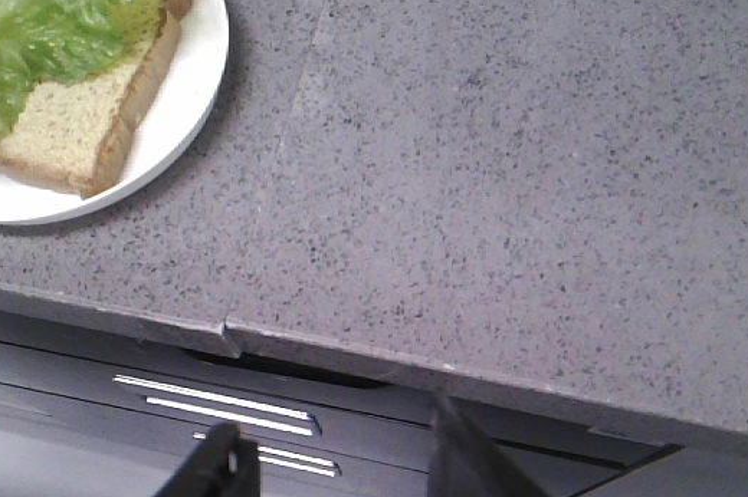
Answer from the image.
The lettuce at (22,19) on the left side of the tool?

Yes.

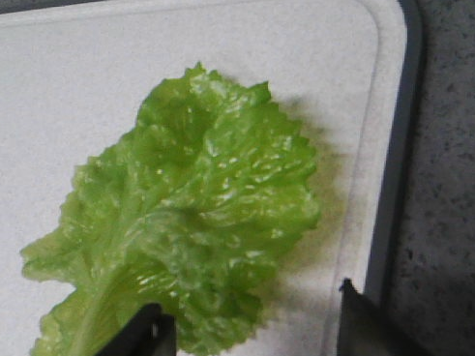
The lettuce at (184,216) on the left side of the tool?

Yes.

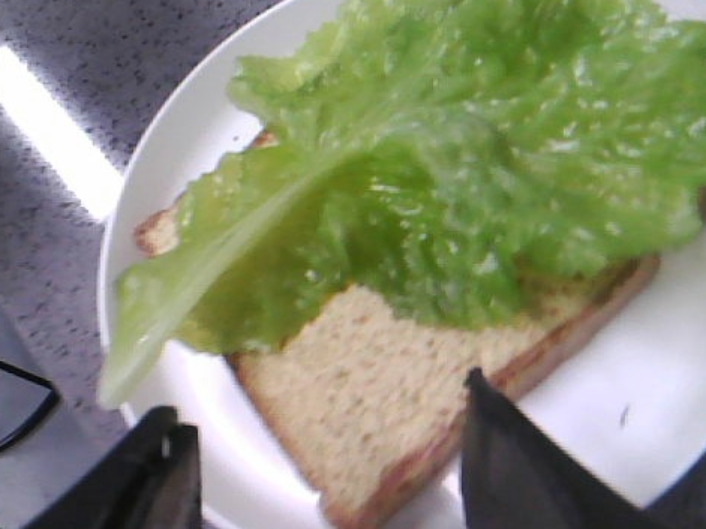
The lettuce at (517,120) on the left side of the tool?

No.

